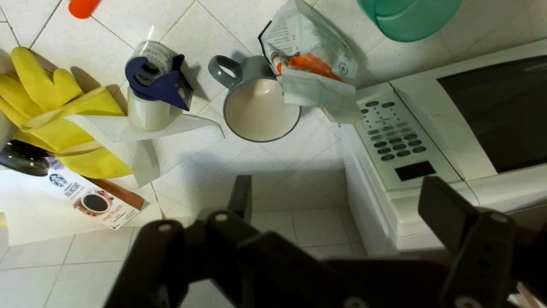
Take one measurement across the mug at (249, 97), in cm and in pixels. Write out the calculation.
True span: about 13.2 cm
Edge pixels: (218, 55), (280, 138)
Apparent span = sqrt((280 - 218)^2 + (138 - 55)^2) = 104 px
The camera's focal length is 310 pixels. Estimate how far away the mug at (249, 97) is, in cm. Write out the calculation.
Distance from the camera = focal length * true span / apparent span = 310 * 13.2 / 104 = 39.3 cm
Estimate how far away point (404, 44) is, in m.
0.461
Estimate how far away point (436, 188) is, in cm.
14.5
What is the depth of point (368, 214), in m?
0.464
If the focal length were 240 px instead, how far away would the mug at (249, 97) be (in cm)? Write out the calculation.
Distance from the camera = focal length * true span / apparent span = 240 * 13.2 / 104 = 30.5 cm
